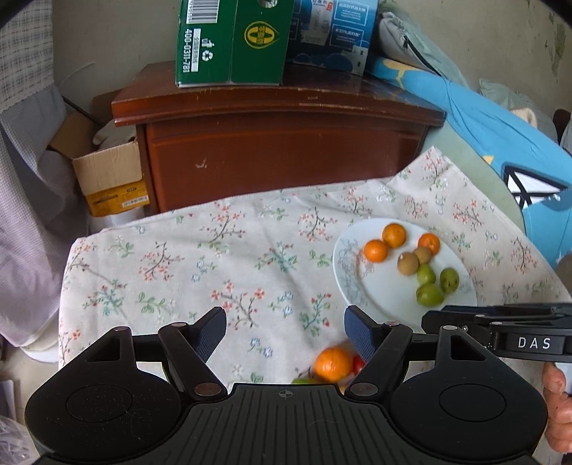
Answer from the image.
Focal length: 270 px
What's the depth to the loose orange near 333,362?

20.3 centimetres

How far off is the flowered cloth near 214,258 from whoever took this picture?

29.7 centimetres

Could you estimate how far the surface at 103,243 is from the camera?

27.9 centimetres

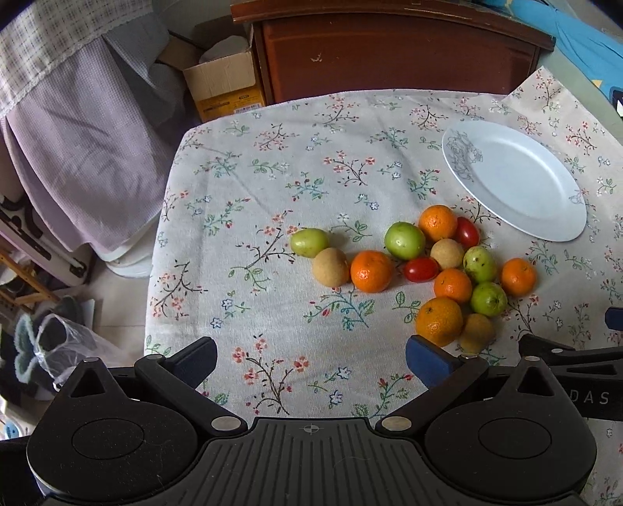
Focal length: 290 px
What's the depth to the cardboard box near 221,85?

42.1 centimetres

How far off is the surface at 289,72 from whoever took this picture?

32.2 centimetres

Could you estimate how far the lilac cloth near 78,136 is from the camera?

32.4 centimetres

